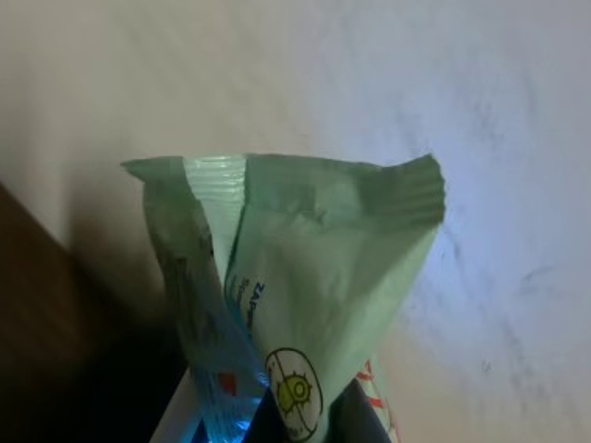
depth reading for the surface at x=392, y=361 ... 8.8 inches.
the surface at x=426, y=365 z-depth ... 8.7 inches.
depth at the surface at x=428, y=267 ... 7.6 inches.
